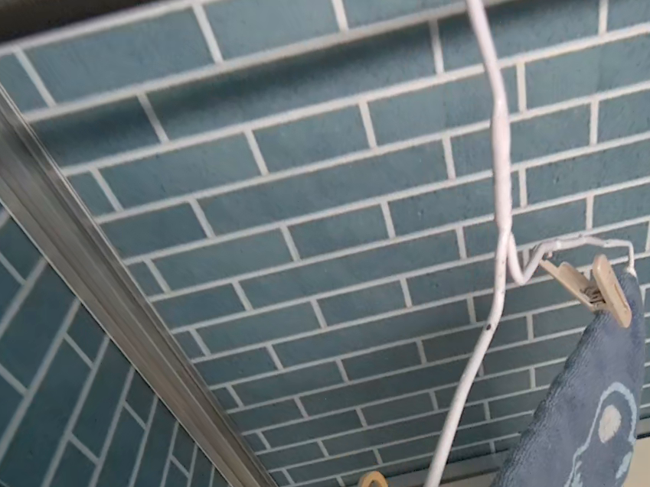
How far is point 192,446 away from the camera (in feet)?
1.95

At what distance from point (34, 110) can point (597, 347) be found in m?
0.42

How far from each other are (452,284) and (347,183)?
142 mm

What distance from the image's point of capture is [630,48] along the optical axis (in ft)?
1.21

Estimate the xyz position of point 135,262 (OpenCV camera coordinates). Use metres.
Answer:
(-0.157, 0.021, 0.501)

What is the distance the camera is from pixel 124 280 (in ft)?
1.64

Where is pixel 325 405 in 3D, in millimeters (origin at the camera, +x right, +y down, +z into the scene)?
(4, 180, 597)

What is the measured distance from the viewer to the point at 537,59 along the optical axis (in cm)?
38.0

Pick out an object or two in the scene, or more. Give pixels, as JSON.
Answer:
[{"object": "white hanger", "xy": [504, 169]}]

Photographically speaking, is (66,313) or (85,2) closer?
(85,2)

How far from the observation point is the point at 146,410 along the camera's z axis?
0.54m

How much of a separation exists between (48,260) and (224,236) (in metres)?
0.13

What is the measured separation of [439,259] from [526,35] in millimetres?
192

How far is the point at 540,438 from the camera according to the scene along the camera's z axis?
0.811 feet

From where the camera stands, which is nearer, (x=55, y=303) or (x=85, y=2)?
(x=85, y=2)

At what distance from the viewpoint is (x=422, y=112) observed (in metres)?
0.41

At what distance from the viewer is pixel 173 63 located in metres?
0.41

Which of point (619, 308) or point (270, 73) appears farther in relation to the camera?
point (270, 73)
